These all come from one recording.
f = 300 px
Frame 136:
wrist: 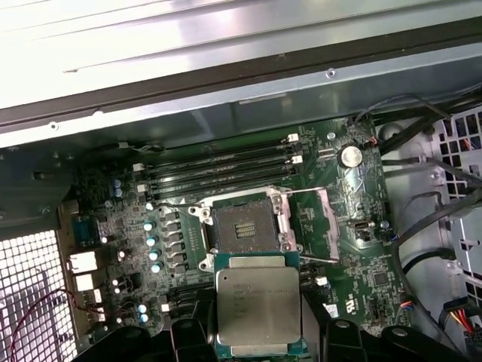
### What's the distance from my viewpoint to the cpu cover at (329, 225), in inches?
11.5 inches.

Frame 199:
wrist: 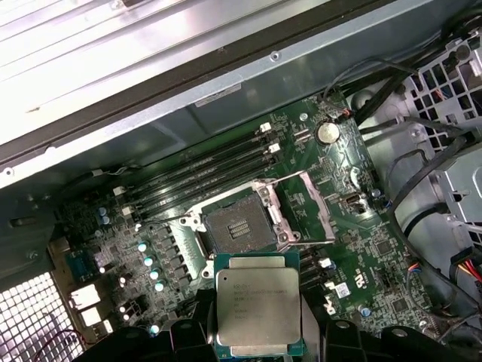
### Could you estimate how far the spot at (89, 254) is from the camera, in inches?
11.5 inches.

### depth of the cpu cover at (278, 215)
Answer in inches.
11.1 inches.

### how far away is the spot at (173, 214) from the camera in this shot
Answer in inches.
11.4 inches.

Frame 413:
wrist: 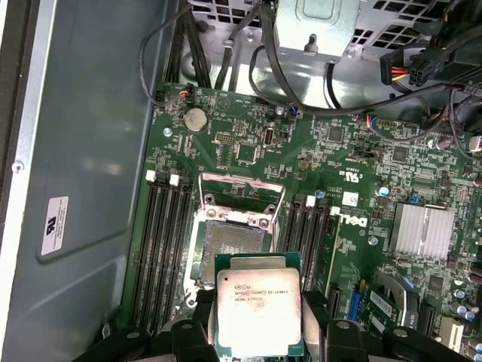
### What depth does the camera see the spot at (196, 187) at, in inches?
10.4 inches.

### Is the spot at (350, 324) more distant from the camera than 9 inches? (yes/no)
No.

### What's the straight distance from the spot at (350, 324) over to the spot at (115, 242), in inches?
7.6 inches.

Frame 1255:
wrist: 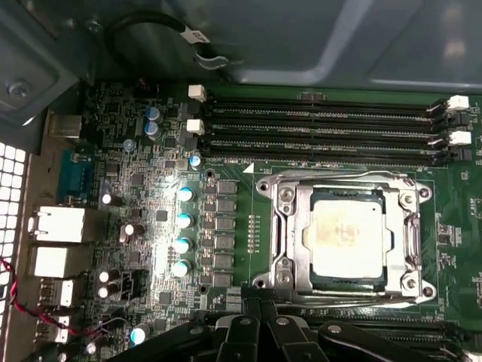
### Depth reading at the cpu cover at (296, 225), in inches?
6.5 inches.

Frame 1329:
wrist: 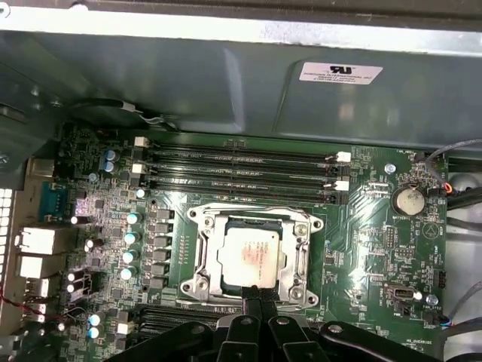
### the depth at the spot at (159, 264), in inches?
8.7 inches.

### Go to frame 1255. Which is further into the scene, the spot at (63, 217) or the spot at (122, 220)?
The spot at (122, 220).

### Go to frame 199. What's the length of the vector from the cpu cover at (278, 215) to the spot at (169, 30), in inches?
8.7 inches.

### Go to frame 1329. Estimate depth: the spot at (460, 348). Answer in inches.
8.9 inches.

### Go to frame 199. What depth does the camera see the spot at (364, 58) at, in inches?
9.4 inches.

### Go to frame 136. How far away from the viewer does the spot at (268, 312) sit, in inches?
5.8 inches.

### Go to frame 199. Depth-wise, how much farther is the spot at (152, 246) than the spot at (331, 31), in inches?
6.0 inches.

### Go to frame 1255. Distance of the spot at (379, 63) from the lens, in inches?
6.2 inches.

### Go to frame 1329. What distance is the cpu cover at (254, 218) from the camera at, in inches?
8.7 inches.

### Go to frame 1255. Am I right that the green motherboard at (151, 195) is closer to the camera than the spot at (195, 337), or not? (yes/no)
No.

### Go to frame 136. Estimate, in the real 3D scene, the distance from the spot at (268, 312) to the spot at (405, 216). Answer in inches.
8.7 inches.

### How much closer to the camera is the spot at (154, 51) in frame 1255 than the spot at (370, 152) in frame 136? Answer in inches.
5.4 inches.

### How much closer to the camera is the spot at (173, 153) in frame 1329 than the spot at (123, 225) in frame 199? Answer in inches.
2.3 inches.

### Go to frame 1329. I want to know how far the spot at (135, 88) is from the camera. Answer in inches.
6.5 inches.

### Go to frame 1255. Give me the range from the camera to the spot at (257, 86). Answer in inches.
7.2 inches.

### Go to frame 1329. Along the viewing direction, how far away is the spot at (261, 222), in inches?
8.8 inches.

